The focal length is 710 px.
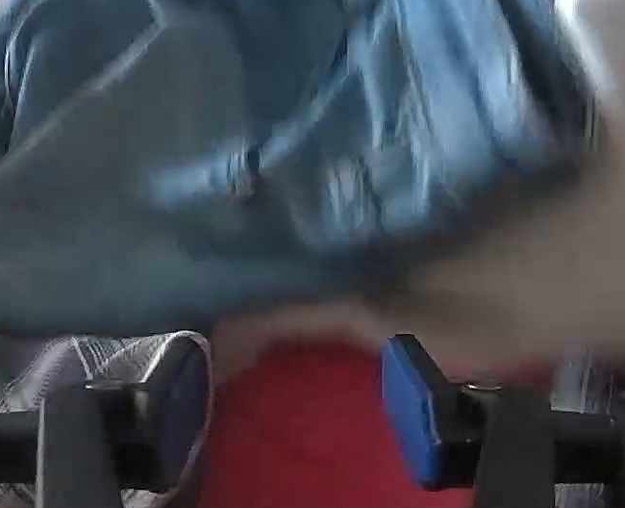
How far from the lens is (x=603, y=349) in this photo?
0.205 meters

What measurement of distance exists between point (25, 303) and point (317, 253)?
107 mm

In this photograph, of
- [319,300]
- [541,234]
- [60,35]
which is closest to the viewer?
[541,234]

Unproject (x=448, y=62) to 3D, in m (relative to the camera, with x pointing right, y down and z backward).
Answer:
(0.040, -0.055, -0.201)

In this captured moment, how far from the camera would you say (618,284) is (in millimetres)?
194

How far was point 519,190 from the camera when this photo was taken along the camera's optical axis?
7.42 inches

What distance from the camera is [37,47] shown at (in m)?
0.279

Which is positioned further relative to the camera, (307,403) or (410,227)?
(307,403)

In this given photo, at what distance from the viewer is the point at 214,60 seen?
0.818ft

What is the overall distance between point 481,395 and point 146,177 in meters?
0.178

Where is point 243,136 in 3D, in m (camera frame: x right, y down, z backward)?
(-0.023, -0.040, -0.240)

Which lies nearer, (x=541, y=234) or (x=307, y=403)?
(x=541, y=234)

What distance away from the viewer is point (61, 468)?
74mm

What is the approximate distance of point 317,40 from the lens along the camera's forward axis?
0.803 ft

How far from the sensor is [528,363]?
0.215 m

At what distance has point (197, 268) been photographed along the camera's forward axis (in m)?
0.237

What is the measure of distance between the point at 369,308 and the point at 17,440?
0.502ft

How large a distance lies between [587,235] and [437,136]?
51mm

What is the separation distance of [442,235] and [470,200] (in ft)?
0.049

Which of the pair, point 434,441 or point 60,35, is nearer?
point 434,441

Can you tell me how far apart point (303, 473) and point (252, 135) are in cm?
11.5

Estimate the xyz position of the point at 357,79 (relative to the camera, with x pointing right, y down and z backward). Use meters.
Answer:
(0.014, -0.055, -0.221)

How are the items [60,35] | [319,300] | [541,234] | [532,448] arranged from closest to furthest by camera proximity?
[532,448], [541,234], [319,300], [60,35]
